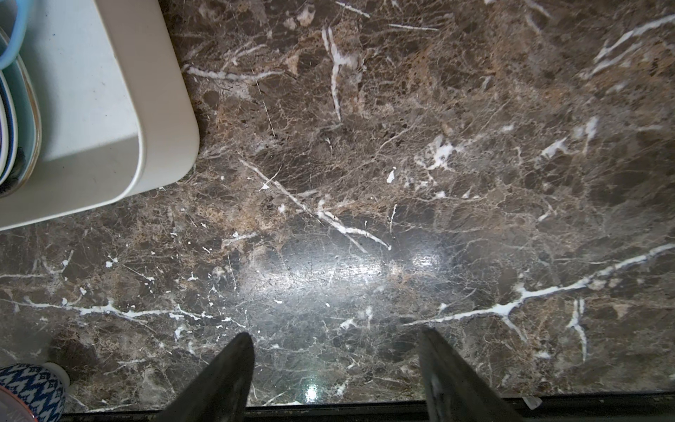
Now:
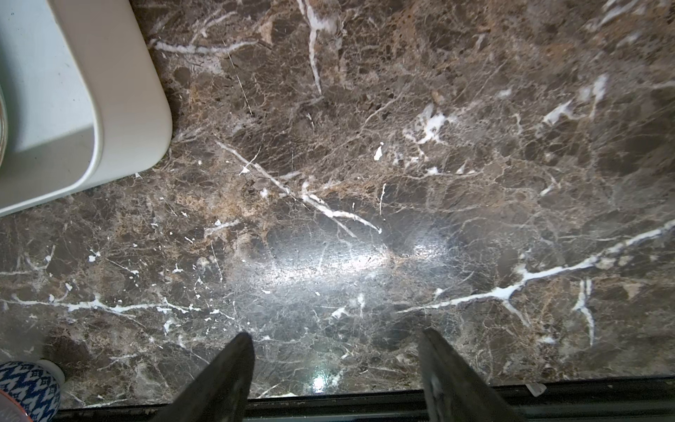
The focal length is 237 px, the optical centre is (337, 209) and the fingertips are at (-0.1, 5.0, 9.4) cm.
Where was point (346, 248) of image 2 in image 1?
[357, 262]
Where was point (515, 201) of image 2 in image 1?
[516, 225]
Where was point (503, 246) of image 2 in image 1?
[504, 265]
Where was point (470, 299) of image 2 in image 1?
[472, 314]
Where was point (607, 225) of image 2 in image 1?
[598, 250]
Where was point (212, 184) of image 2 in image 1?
[233, 198]
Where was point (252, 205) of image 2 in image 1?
[270, 219]
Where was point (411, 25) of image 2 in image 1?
[425, 65]
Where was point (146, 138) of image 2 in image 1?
[178, 155]
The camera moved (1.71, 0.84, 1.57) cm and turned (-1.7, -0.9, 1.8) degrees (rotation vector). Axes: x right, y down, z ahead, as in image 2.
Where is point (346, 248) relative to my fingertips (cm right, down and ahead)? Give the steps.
Same point in image 1: (357, 262)
Lens distortion: small
Corrected for the turn = (357, 262) rotated by (1.7, 0.9, -1.8) degrees = (362, 254)
Disparity in x = 362 - 346 = 16 px
Pixels from centre = 362 - 337 = 25 px
Depth = (focal length * move right - pixels from centre * move ahead) / disparity = (237 * 1.71 - 25 * 1.57) / 16 = (405.27 - 39.25) / 16 = 366.02 / 16 = 22.9 cm
Right of the camera ≈ 0.9 cm
Down from the camera ≈ 3.5 cm
Offset = (right, down, depth) - fingertips = (0.9, 3.5, 22.9) - (-0.1, 5.0, 9.4) = (1.0, -1.5, 13.5) cm
Between the fingers? no
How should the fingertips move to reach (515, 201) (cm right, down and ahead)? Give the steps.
Same point in image 1: (516, 225)
Lens distortion: small, but non-square pixels can throw off triangulation
Depth by eye ≈ 20.0 cm
Right of the camera = (x - centre x) * depth / focal length = (515 - 337) * 20.0 / 237 = 15.0 cm
Down from the camera = (y - centre y) * depth / focal length = (201 - 209) * 20.0 / 237 = -0.7 cm
Offset = (right, down, depth) - fingertips = (15.0, -0.7, 20.0) - (-0.1, 5.0, 9.4) = (15.1, -5.7, 10.6) cm
Between the fingers? no
